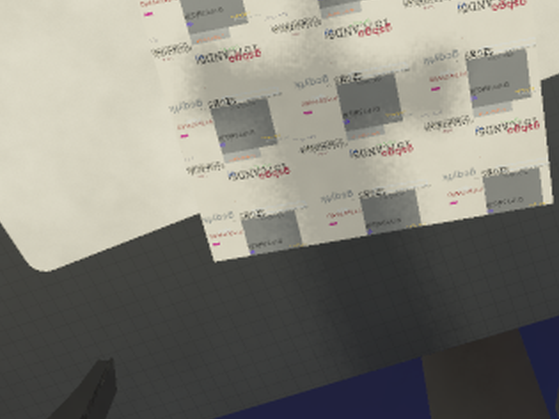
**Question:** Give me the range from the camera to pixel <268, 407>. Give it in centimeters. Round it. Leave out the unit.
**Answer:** 97

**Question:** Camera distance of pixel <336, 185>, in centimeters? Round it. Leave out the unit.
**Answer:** 46

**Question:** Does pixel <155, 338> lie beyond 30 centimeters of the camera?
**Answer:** yes

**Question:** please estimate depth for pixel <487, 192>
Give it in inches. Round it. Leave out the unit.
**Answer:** 18

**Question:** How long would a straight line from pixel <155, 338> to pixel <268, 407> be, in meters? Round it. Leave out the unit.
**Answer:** 0.48

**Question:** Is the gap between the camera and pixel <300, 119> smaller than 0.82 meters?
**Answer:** yes

